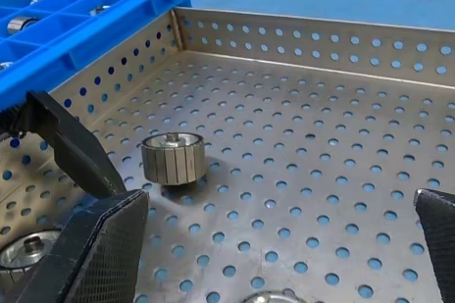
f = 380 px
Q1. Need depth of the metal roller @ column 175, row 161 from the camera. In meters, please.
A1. Approximately 0.205 m.

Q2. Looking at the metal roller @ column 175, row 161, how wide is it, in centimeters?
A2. Approximately 3.3 cm.

